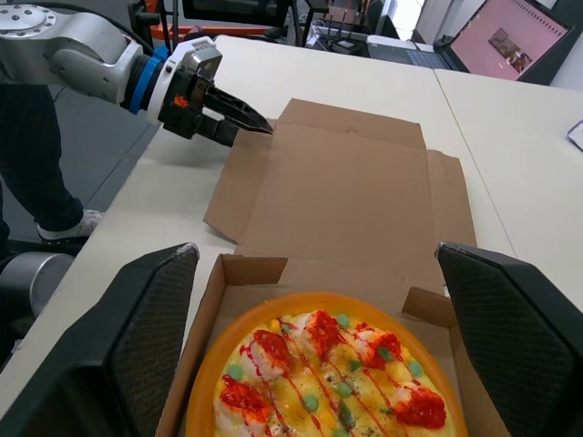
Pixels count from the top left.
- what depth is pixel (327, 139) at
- 45 centimetres
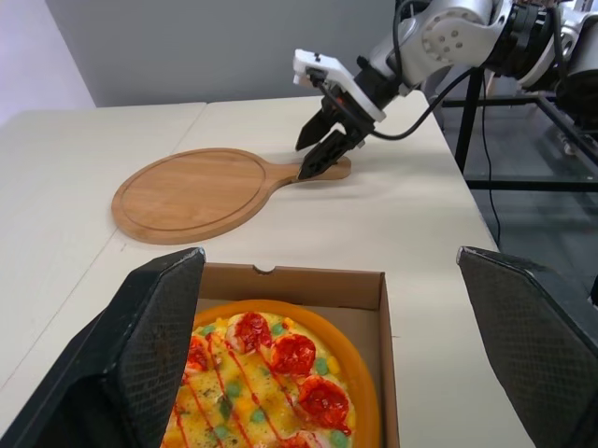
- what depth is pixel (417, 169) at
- 45 centimetres
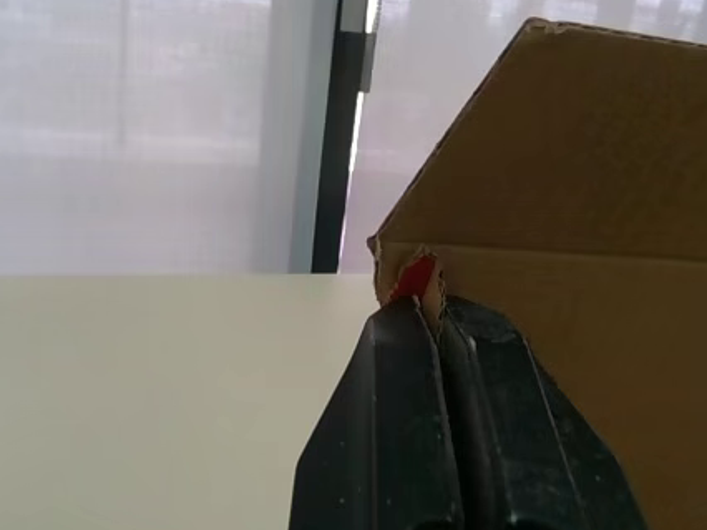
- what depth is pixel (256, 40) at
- 72 centimetres
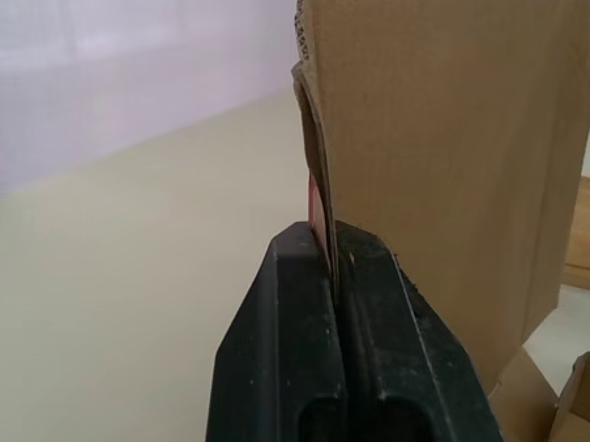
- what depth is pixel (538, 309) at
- 27 centimetres
